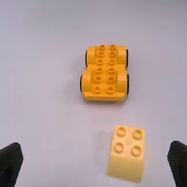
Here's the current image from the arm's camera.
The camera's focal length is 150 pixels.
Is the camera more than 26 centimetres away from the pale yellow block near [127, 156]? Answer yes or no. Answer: no
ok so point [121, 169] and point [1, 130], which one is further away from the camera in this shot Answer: point [1, 130]
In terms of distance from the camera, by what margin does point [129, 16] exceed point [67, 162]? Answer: about 14.6 centimetres
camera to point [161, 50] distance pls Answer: about 24.5 centimetres
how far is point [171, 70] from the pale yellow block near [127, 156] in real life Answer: about 14.8 centimetres
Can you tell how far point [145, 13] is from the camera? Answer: about 31.0 centimetres
